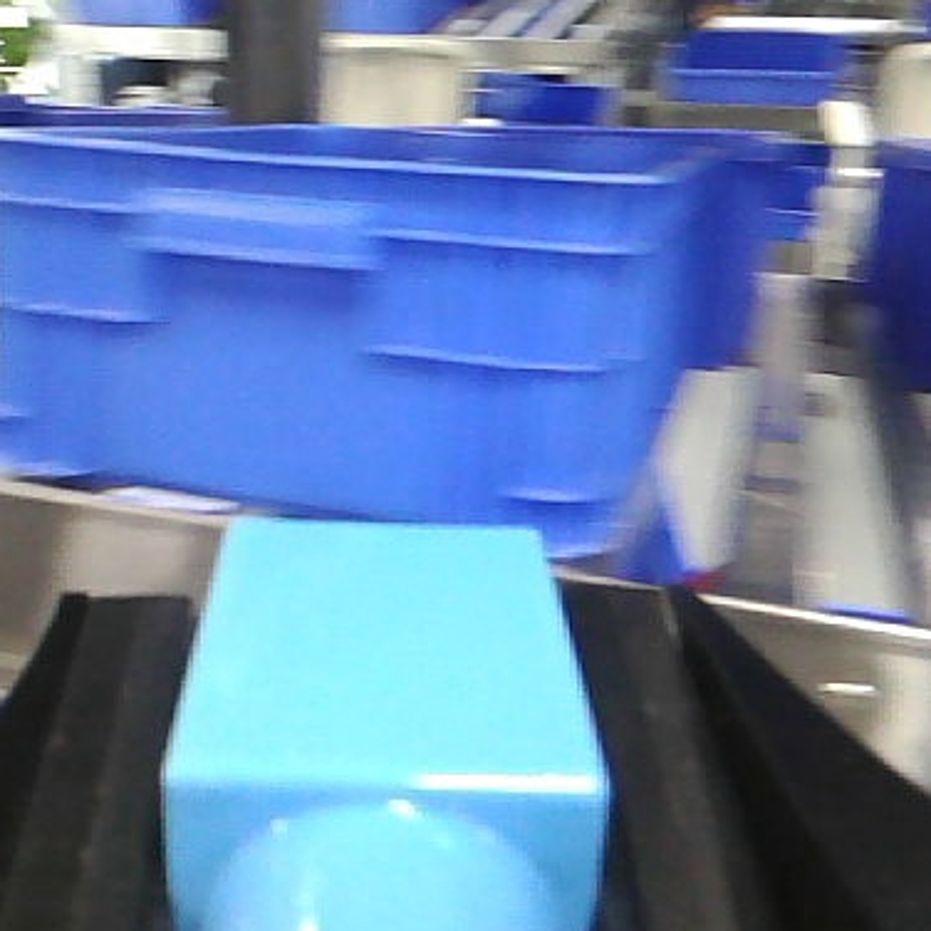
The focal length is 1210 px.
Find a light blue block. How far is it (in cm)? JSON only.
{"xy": [387, 793], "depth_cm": 8.3}
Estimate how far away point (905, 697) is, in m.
0.453
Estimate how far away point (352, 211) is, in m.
0.506
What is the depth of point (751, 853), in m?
0.079
